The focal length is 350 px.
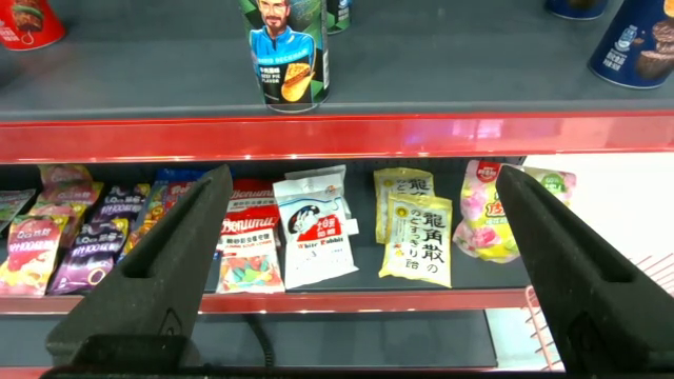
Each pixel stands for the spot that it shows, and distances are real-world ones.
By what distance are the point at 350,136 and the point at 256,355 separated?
0.833 meters

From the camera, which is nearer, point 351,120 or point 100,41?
point 351,120

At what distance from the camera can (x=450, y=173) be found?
0.812 m

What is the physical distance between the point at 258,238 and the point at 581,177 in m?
0.581

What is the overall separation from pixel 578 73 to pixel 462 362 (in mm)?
820

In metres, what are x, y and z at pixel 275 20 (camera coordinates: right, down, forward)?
(-0.045, -0.122, 0.249)

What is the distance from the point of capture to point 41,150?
328 millimetres

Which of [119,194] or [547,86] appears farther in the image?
[119,194]

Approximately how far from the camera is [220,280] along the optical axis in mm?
653

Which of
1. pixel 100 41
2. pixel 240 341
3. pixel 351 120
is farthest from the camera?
pixel 240 341

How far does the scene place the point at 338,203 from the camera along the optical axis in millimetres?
708

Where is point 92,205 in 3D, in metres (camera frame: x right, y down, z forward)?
(-0.541, 0.033, 0.764)

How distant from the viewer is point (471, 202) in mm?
610

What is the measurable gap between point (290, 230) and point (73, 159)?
0.399 m

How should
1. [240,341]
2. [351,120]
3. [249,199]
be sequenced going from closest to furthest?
1. [351,120]
2. [249,199]
3. [240,341]

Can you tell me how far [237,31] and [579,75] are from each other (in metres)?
0.380

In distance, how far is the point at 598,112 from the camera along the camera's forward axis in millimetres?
318

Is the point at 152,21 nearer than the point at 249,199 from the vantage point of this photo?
Yes

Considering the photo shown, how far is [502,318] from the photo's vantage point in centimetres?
102.7

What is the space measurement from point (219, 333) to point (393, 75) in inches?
35.64

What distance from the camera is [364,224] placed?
73.4 cm

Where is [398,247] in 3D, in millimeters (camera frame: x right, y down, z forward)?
(117, 110, 671)

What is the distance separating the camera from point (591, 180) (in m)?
0.598
